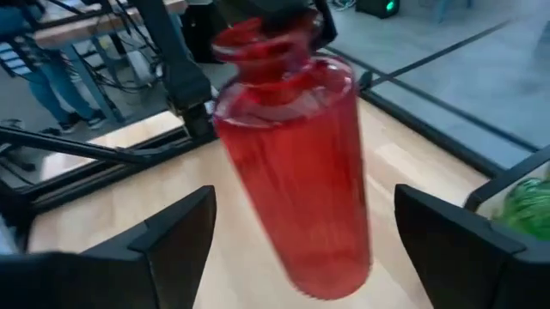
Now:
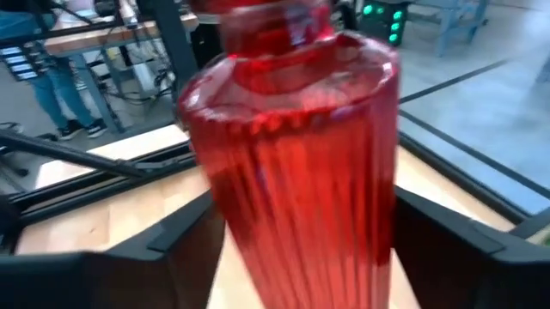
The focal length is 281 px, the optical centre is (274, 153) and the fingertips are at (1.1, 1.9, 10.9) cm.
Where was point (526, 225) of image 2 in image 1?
[498, 180]
